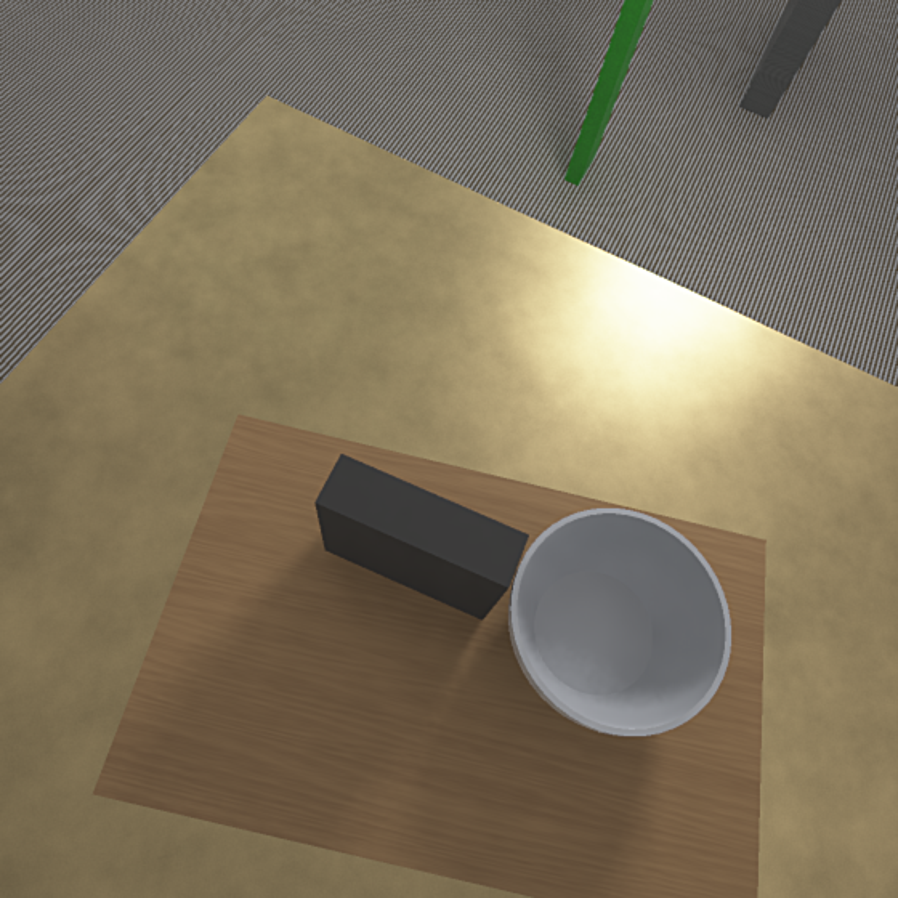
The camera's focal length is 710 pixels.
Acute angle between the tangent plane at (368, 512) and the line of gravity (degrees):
90
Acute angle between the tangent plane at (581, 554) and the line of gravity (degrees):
33
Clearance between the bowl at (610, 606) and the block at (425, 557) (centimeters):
0.4
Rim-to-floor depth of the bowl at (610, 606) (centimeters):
6.0
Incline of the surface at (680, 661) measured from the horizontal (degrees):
62
